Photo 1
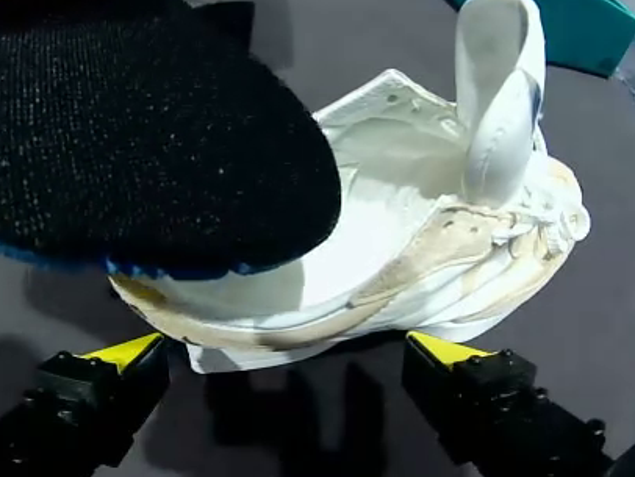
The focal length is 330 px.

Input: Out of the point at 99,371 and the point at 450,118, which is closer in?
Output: The point at 99,371
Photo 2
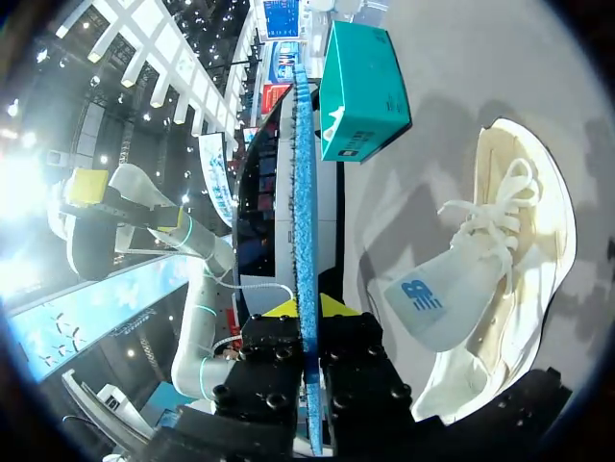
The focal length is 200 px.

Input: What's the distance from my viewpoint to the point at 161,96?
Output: 3818 mm
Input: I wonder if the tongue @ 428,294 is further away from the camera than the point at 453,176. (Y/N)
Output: N
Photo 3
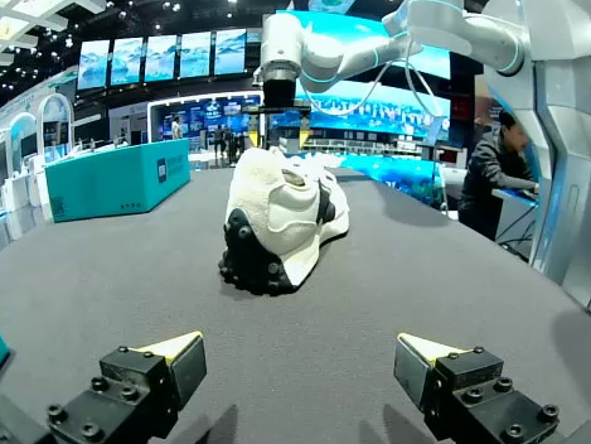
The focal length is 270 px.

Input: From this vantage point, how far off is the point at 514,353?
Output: 137 mm
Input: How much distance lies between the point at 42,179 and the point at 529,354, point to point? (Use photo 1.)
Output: 256 mm
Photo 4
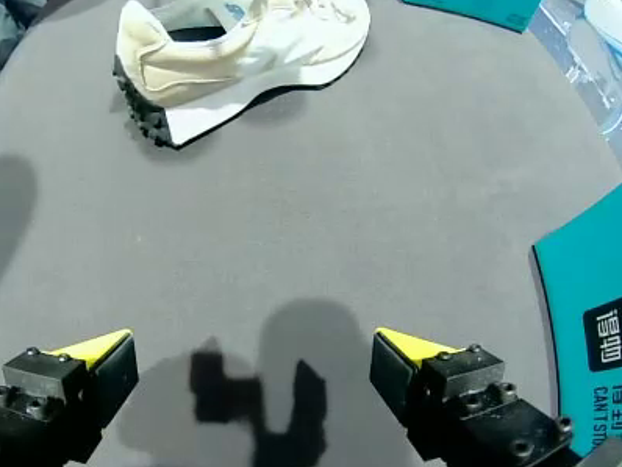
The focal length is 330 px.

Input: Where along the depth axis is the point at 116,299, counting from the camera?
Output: 205 mm
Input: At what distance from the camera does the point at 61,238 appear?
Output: 212 mm
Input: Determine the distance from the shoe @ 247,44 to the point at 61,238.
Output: 216 mm
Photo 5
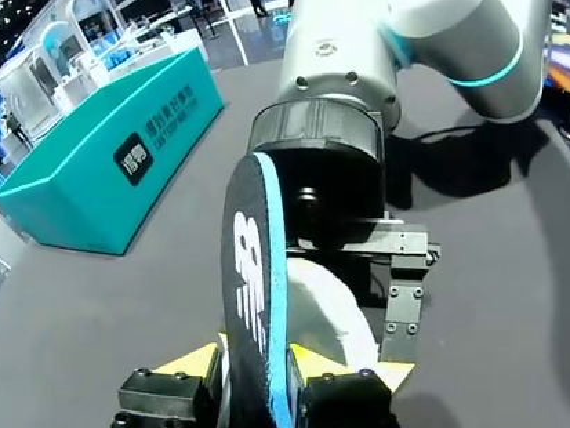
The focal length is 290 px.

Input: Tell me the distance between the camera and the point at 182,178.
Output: 408 mm
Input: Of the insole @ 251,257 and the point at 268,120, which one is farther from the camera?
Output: The point at 268,120
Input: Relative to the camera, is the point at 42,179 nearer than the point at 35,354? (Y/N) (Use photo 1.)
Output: Y
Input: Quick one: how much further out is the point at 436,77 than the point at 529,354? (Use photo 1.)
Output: 109 mm
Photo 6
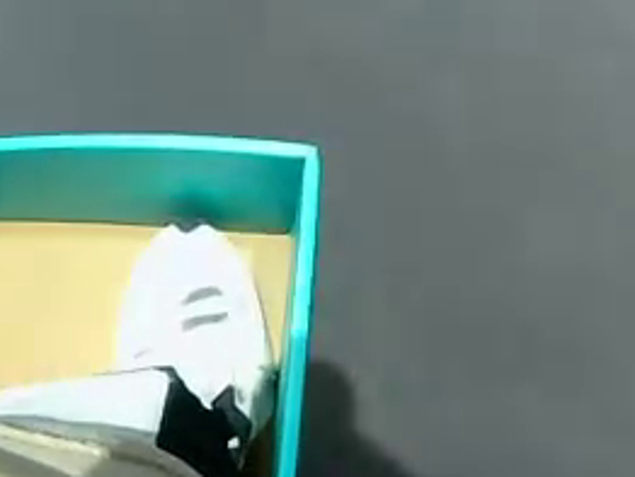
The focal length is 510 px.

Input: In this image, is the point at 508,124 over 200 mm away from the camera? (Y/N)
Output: Y
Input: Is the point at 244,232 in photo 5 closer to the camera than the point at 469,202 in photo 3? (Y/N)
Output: Y
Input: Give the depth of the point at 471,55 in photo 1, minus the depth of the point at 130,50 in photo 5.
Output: -4243 mm
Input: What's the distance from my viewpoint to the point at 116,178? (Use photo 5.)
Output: 317 mm
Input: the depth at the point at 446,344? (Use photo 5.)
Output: 178 mm
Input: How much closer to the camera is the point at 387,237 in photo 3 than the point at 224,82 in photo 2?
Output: 5919 mm
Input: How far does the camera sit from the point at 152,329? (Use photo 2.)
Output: 3788 mm
